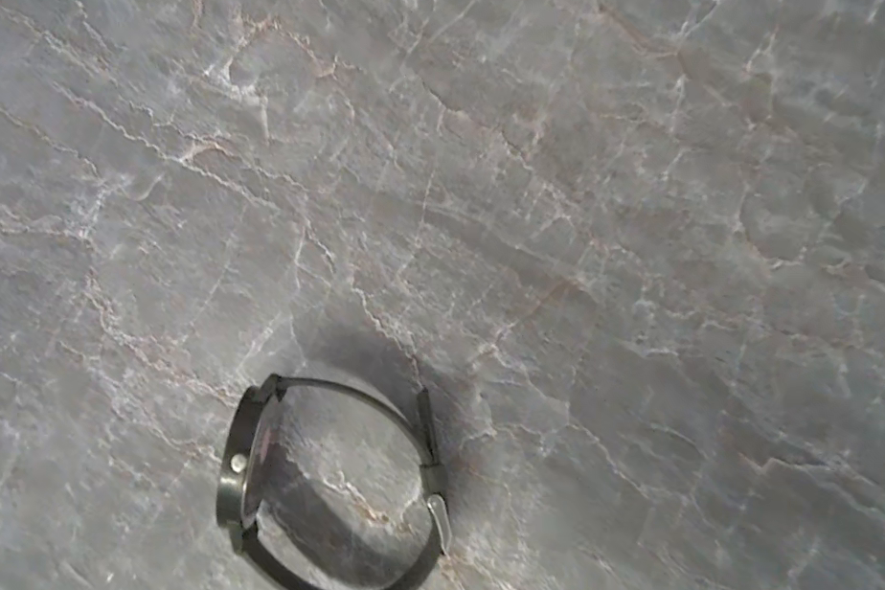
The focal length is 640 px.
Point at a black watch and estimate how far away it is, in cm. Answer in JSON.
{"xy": [249, 436], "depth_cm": 17.6}
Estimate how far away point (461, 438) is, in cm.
20.1
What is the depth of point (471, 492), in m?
0.198
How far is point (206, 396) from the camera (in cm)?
21.2
